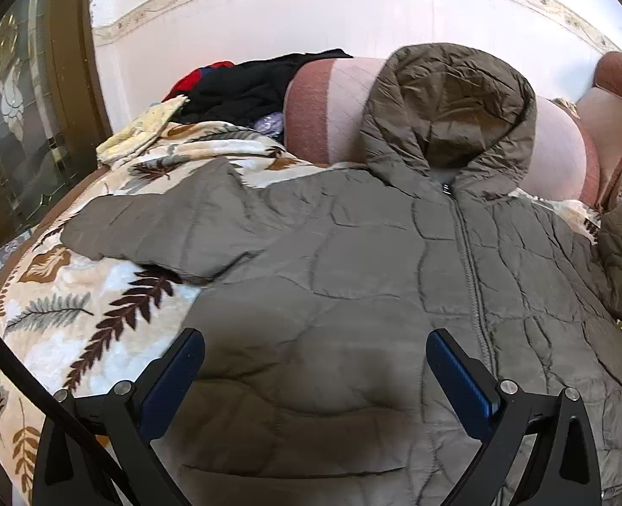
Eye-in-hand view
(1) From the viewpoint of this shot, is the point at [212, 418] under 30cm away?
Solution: Yes
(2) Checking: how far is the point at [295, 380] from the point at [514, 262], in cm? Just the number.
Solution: 26.3
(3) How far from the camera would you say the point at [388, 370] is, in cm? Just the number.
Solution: 16.0
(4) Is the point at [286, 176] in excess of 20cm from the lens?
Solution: Yes
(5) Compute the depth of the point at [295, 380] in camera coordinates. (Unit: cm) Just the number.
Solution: 15.8
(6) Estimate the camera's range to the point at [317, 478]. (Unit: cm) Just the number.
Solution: 11.1
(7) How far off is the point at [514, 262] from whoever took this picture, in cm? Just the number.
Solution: 23.2
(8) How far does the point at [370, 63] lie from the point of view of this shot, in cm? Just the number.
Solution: 44.3
